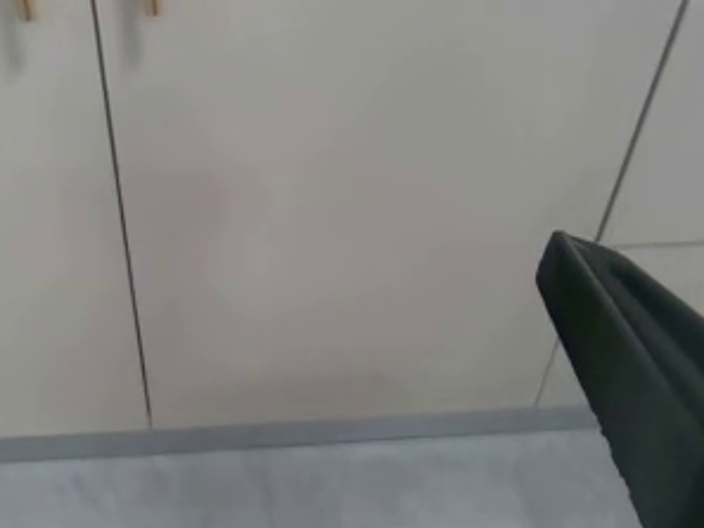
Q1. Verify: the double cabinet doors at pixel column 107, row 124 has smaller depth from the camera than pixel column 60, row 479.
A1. yes

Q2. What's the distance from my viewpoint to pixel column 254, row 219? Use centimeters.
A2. Its depth is about 62.4 cm.

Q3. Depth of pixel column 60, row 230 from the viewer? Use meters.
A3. Somewhere near 0.588 m.

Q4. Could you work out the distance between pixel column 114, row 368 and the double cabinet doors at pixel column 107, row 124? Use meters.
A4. 0.255 m or so.

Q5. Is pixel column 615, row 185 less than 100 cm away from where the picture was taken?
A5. yes

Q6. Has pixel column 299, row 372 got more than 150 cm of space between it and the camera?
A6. no

